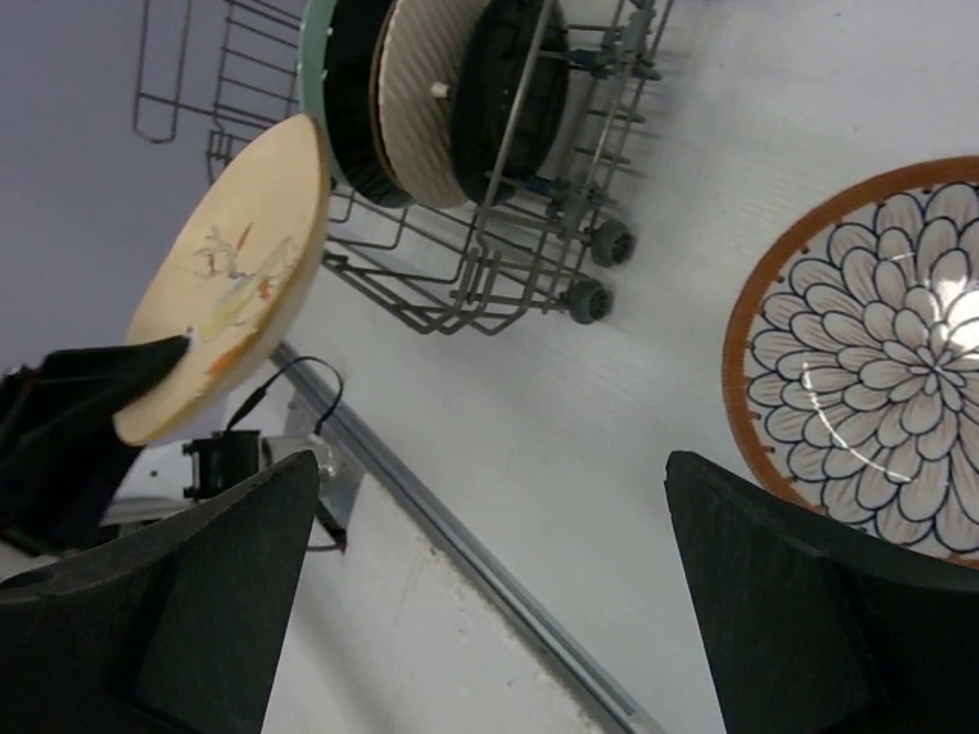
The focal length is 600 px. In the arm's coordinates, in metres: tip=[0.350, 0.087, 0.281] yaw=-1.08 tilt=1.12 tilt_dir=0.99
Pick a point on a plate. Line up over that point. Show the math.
Plate: pixel (233, 282)
Spot straight below the gripper: (832, 431)
Offset right in the picture ≈ -0.212 m
Offset up in the picture ≈ 0.084 m
Picture right, in the arm's axes = (cos(yaw), sin(yaw)) = (cos(-1.08), sin(-1.08)) = (0.471, -0.882)
Picture up, in the arm's axes = (-sin(yaw), cos(yaw)) = (0.882, 0.471)
Move = offset right × picture right + offset up × picture up = -0.212 × (0.471, -0.882) + 0.084 × (0.882, 0.471) = (-0.026, 0.227) m
Target = tip + move = (0.350, 0.087) + (-0.026, 0.227) = (0.324, 0.314) m
Distance to move = √((-0.026)² + 0.227²) = 0.228 m
Lined up before the move (within 0.02 m)? 0.228 ≥ 0.02, so no
